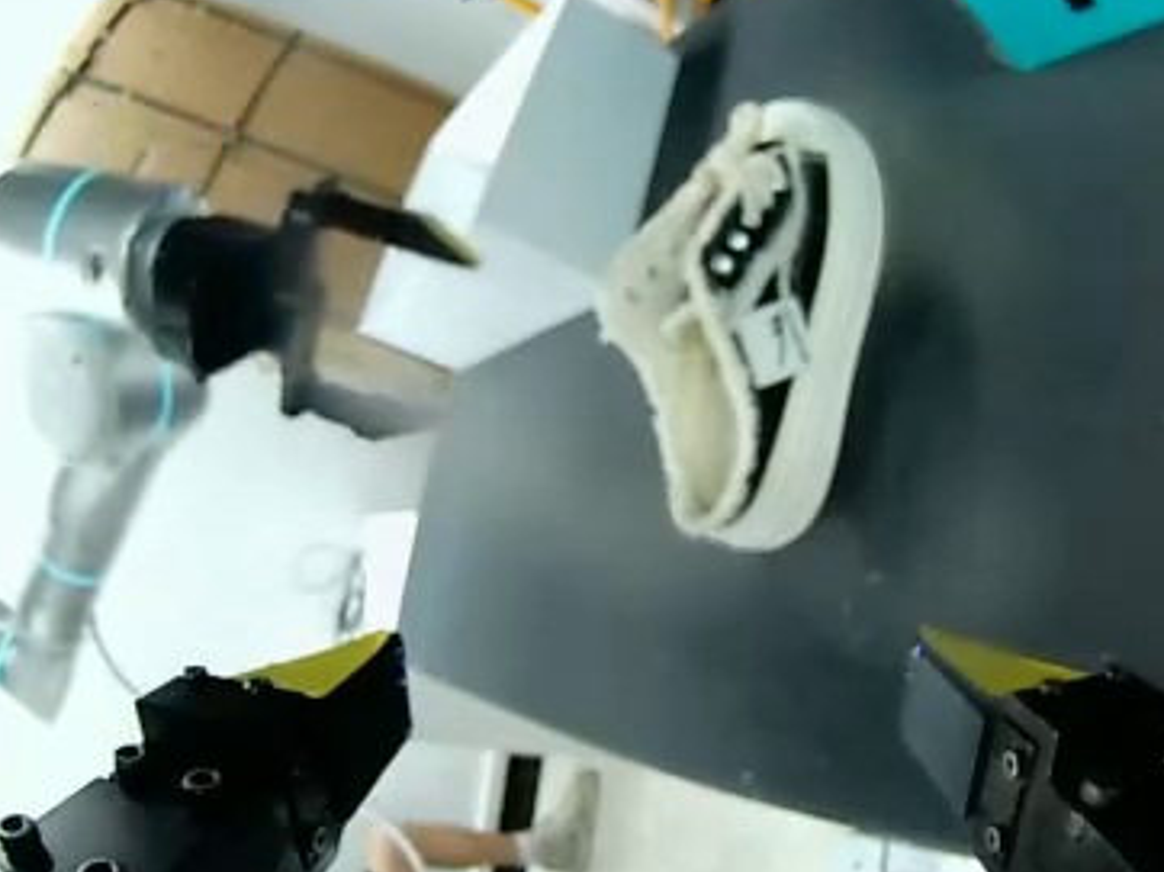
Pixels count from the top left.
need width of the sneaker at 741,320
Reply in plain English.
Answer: That'd be about 14.0 cm.
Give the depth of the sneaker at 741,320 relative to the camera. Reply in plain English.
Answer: 30.6 cm or so.
